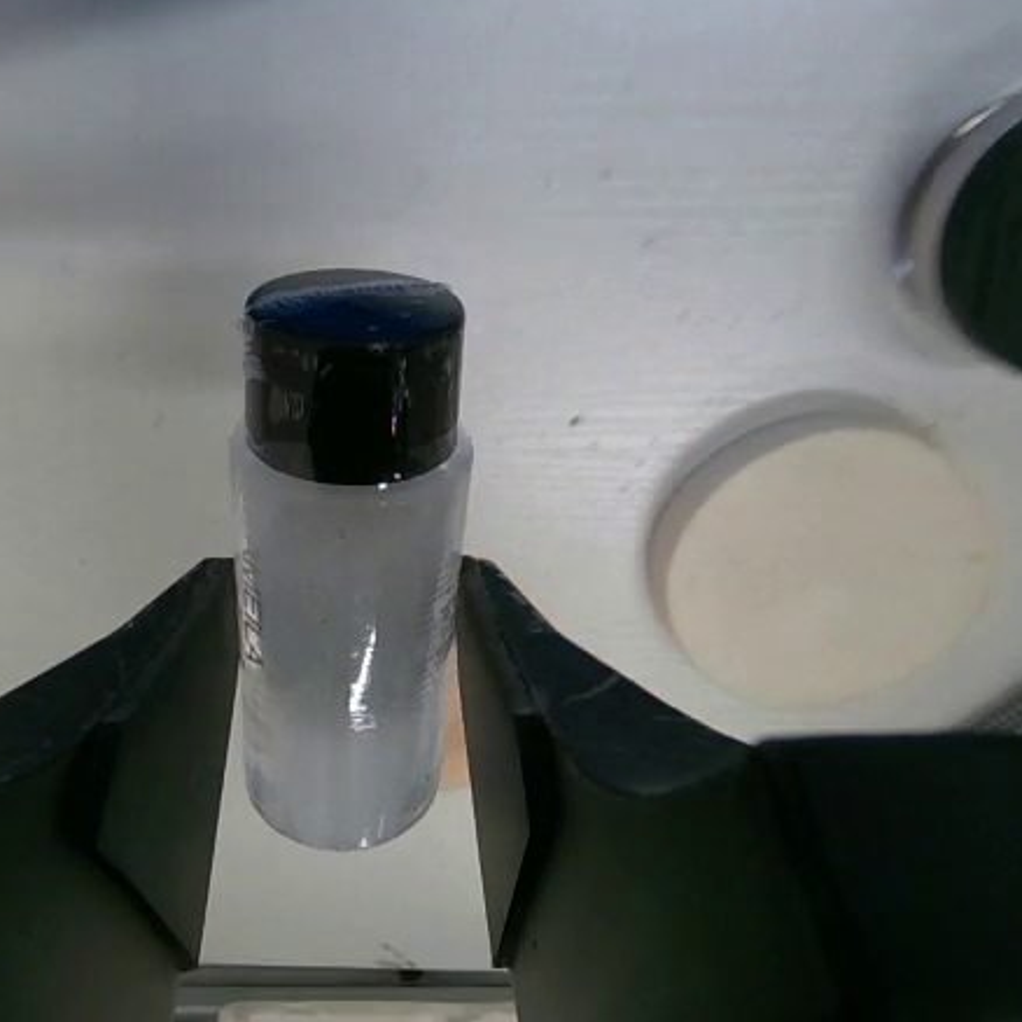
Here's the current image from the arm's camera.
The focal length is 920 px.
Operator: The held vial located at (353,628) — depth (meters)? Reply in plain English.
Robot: The estimated depth of the held vial located at (353,628) from the camera is 0.126 meters.
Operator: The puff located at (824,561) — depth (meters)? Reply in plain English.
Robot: The estimated depth of the puff located at (824,561) from the camera is 0.254 meters.
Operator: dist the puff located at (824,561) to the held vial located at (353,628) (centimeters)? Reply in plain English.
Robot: The puff located at (824,561) and the held vial located at (353,628) are 18.1 centimeters apart.
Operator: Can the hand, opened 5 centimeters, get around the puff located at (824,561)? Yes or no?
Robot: no
